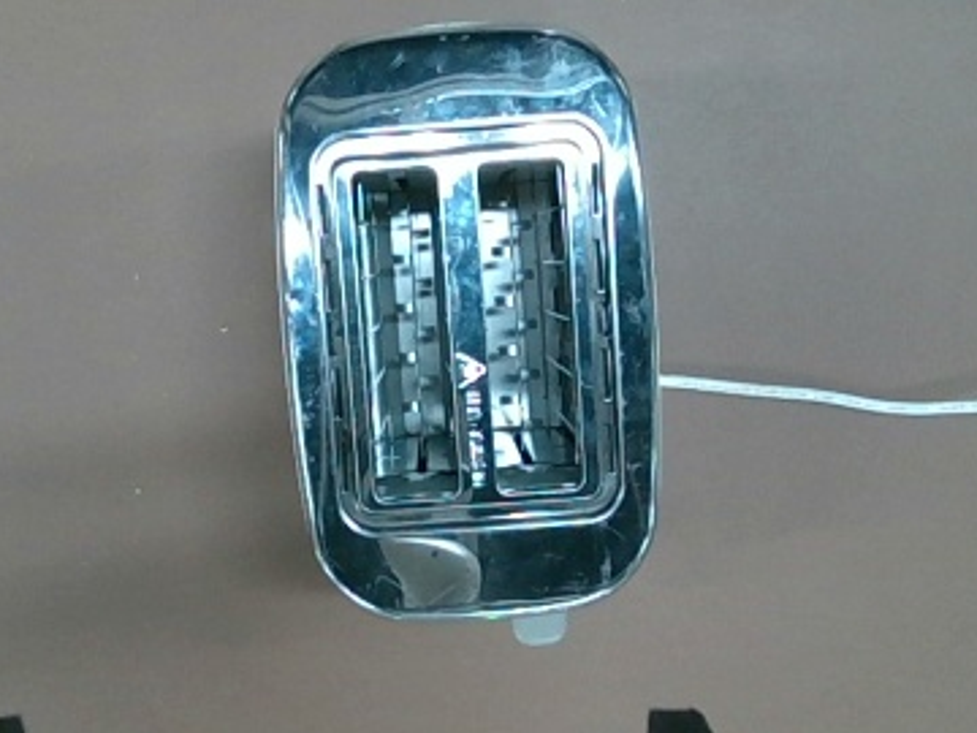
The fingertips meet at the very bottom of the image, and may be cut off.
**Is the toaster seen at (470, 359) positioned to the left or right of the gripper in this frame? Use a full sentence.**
With the gripper as reference, the toaster seen at (470, 359) sits to the right.

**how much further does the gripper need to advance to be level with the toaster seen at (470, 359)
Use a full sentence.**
The approach-axis offset between the TCP and the toaster seen at (470, 359) is 0.28 m.

